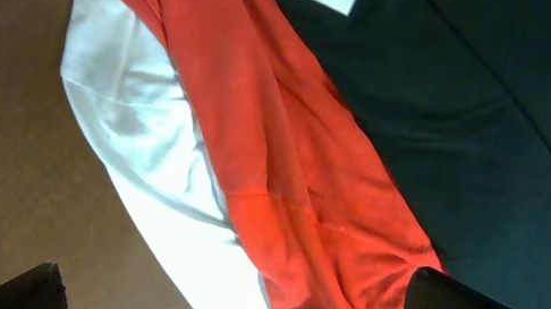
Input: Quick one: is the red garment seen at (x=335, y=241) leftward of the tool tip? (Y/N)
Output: N
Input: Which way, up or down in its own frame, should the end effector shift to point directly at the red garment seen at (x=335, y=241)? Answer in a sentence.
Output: To aim directly at the red garment seen at (x=335, y=241), the end effector must shift, in its own frame, down.
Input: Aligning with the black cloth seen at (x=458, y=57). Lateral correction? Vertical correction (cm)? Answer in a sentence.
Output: Shift 12.1 cm to the right and 3.5 cm up.
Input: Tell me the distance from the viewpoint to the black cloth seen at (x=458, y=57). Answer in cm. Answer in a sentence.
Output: It's about 19.8 cm away.
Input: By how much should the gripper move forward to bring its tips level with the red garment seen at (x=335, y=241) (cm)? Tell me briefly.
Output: Roughly 11.1 cm.
